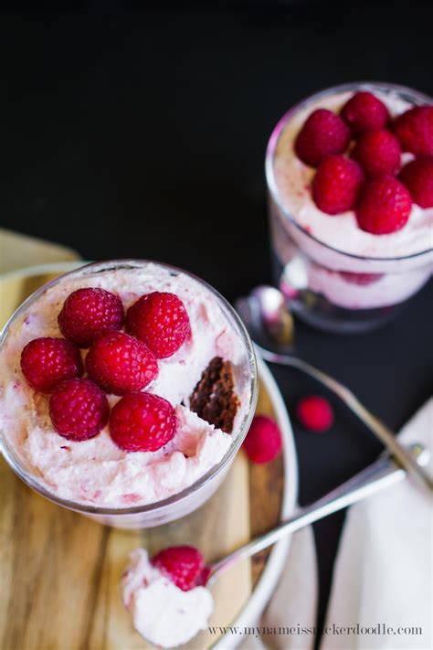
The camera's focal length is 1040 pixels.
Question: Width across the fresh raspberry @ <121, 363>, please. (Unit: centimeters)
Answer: 2.1

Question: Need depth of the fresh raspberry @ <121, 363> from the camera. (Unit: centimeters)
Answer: 29.3

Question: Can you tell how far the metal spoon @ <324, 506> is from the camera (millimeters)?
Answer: 364

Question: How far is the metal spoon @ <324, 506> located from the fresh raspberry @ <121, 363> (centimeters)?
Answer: 10.9

